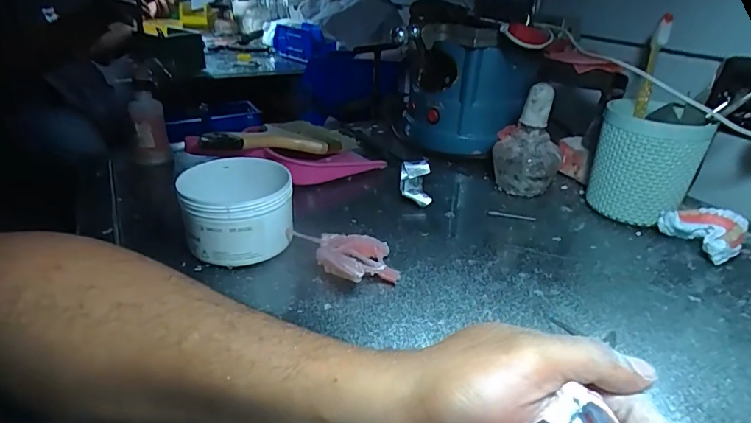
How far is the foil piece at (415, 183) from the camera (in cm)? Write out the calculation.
Opposite edges: (421, 159), (421, 207)
Actual size ≈ 5.4 cm
Size in pixels = 207 − 159 = 48 px
Focal length ≈ 450 px
Distance = focal length × actual size ÷ size in pixels = 450 × 5.4 ÷ 48 = 50.6 cm
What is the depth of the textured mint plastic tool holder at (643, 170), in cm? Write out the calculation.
Opposite edges: (633, 100), (599, 213)
Actual size ≈ 12.2 cm
Size in pixels = √((633 − 599)² + (213 − 100)²) = 118 px
Distance = focal length × actual size ÷ size in pixels = 450 × 12.2 ÷ 118 = 46.5 cm
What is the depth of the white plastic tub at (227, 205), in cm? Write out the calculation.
Opposite edges: (179, 204), (292, 204)
Actual size ≈ 9.8 cm
Size in pixels = 292 − 179 = 113 px
Distance = focal length × actual size ÷ size in pixels = 450 × 9.8 ÷ 113 = 39.0 cm
